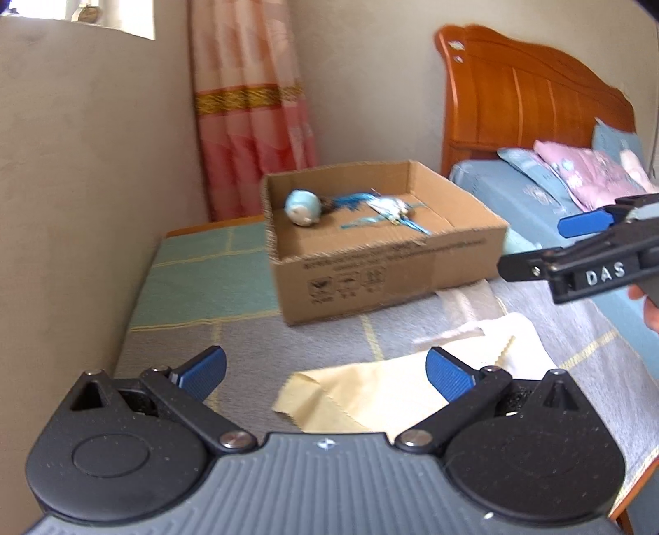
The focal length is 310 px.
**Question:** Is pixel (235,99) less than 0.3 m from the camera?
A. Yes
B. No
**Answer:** B

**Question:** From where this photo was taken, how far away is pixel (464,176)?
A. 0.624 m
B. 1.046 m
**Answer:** B

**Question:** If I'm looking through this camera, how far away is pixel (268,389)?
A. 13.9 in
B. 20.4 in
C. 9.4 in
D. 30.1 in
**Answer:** C

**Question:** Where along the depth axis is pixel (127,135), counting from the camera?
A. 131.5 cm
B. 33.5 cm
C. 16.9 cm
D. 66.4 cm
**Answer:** B

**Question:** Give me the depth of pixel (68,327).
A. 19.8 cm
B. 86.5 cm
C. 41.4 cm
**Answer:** A

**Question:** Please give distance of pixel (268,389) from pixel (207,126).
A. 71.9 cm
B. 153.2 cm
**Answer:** A

